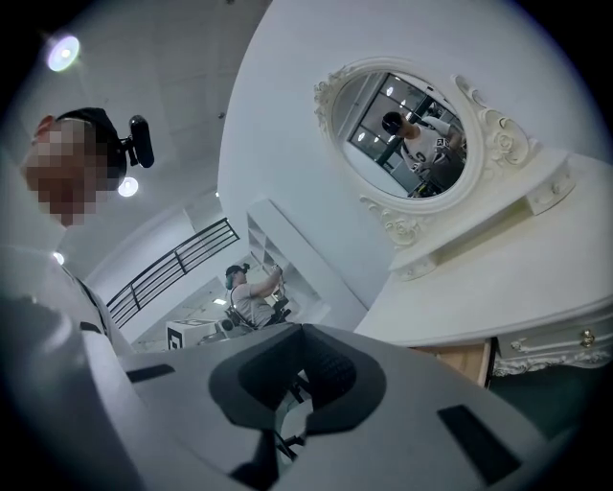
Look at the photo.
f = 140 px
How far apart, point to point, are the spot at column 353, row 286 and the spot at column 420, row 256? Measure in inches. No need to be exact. 30in
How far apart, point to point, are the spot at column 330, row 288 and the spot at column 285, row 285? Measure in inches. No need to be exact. 29in
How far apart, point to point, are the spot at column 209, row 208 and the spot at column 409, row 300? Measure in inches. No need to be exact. 187in
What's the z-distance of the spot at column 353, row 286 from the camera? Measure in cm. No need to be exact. 115cm
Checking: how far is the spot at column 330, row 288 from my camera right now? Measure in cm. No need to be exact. 117cm
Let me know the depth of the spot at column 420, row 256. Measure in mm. 446mm
